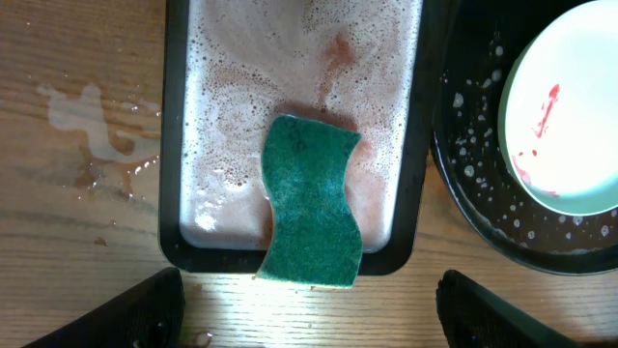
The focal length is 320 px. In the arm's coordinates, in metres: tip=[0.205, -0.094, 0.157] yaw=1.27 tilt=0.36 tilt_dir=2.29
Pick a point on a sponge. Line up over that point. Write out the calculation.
Sponge: at (311, 198)
Going straight down, the gripper lands at: (274, 193)
Error right in the picture ≈ 0.026 m
Error up in the picture ≈ -0.004 m
Picture right, in the arm's axes = (cos(yaw), sin(yaw)) = (cos(1.27), sin(1.27)) = (0.296, 0.955)
Picture up, in the arm's axes = (-sin(yaw), cos(yaw)) = (-0.955, 0.296)
Move = error right × picture right + error up × picture up = 0.026 × (0.296, 0.955) + (-0.004) × (-0.955, 0.296) = (0.012, 0.024) m
New position = tip + move = (0.205, -0.094) + (0.012, 0.024) = (0.217, -0.070) m
Length of the move = √(0.012² + 0.024²) = 0.027 m
Lined up to begin with (within 0.02 m)? 0.027 ≥ 0.02, so no
